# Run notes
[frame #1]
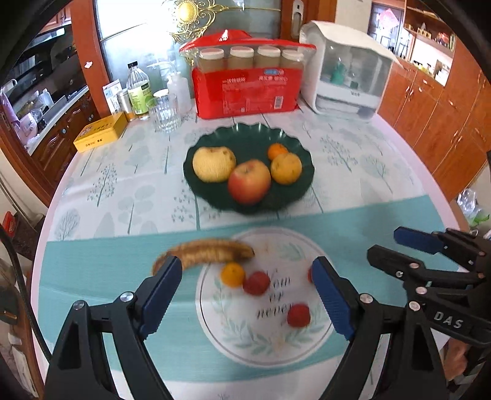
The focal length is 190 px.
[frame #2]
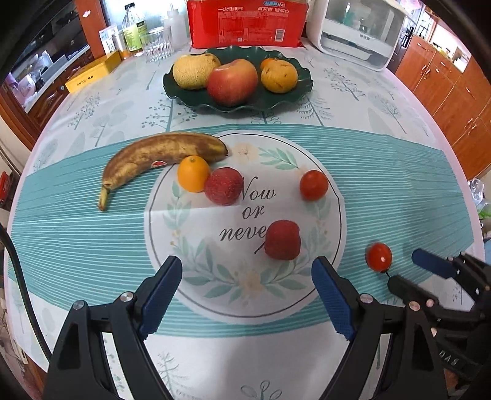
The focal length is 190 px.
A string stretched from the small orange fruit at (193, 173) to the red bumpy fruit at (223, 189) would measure 0.031 metres.
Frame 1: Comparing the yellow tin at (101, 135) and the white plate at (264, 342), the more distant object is the yellow tin.
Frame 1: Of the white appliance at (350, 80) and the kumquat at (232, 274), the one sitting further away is the white appliance.
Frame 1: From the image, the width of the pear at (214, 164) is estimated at 0.072 metres.
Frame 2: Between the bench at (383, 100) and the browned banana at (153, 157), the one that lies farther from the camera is the bench.
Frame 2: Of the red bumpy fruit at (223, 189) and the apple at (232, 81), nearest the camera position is the red bumpy fruit.
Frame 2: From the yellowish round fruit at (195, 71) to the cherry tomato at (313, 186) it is 0.214 metres.
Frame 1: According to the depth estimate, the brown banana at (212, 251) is 0.235 metres from the camera.
